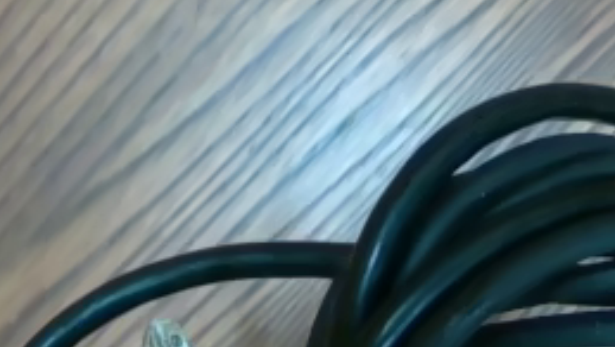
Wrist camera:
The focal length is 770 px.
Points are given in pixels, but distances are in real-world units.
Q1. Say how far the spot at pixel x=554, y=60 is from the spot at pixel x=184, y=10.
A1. 10.5 cm

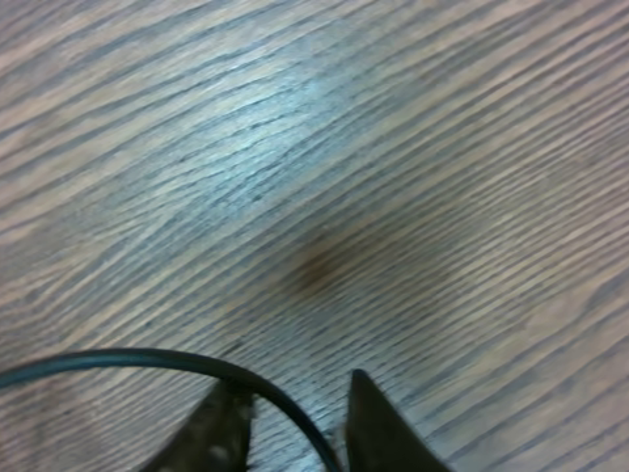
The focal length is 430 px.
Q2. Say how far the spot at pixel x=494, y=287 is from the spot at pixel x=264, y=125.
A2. 9.6 cm

